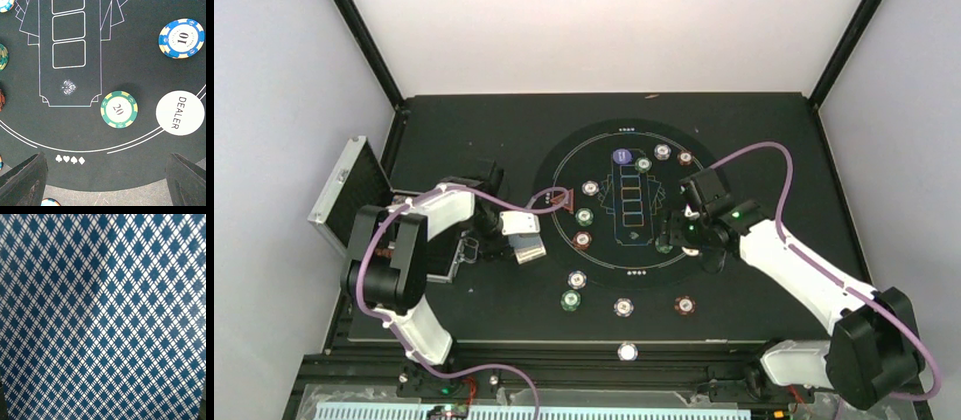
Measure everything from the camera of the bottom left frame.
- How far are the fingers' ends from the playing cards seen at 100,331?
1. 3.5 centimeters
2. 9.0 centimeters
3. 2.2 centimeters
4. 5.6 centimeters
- 4
